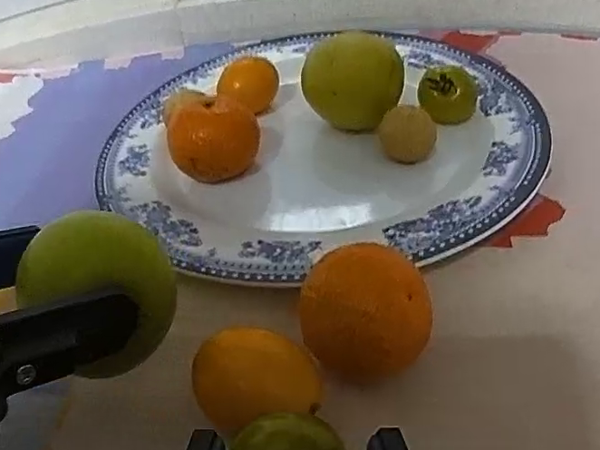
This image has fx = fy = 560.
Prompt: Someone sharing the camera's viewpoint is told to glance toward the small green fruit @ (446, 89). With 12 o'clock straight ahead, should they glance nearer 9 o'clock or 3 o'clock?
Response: 3 o'clock.

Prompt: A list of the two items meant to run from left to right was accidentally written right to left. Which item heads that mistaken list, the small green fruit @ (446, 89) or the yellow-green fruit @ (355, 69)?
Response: The small green fruit.

